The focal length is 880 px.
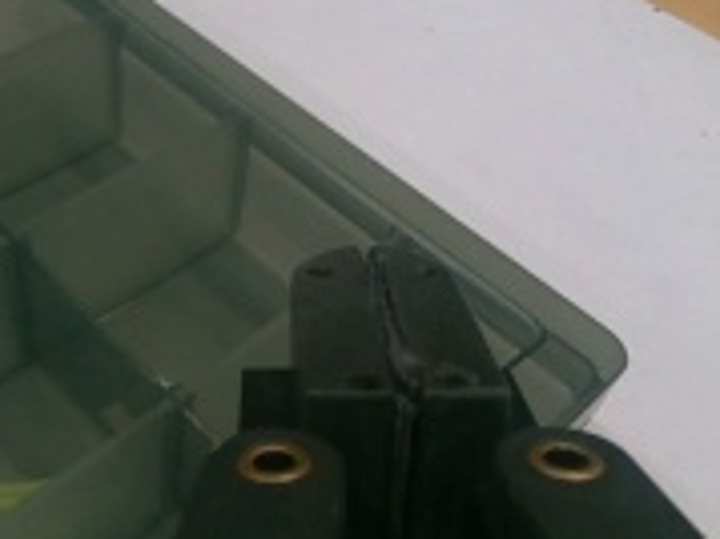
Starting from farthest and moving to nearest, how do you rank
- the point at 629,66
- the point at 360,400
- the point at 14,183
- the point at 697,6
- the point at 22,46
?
the point at 697,6
the point at 629,66
the point at 14,183
the point at 22,46
the point at 360,400

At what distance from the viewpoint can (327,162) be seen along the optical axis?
19.5 centimetres

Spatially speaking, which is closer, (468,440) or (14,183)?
(468,440)

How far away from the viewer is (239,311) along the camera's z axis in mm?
216

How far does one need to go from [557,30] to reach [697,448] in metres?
0.175

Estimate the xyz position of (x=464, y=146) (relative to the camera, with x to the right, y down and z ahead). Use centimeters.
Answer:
(3.2, -3.8, 27.6)

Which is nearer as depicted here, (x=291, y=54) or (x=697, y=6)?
(x=291, y=54)

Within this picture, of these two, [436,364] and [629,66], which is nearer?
[436,364]

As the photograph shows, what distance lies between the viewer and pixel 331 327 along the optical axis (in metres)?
0.089

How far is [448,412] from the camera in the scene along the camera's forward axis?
0.078 metres

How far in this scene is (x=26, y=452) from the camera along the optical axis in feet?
0.586

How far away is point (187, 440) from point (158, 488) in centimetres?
1.7

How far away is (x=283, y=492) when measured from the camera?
66 millimetres

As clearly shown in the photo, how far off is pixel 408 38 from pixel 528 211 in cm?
8.8

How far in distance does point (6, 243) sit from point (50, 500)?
0.055 meters

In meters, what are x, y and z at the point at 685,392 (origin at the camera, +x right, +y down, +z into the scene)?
(0.082, 0.031, 0.228)

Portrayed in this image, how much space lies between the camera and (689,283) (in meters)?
0.255

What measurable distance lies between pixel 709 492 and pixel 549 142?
0.400 ft

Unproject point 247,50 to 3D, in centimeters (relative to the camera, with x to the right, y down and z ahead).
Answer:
(-3.8, -7.3, 29.0)

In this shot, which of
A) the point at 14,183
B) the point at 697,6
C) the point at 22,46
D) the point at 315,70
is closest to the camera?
the point at 22,46

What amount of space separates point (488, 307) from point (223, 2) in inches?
7.18

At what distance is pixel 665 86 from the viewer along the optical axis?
0.319m

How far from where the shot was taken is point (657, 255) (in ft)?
0.854
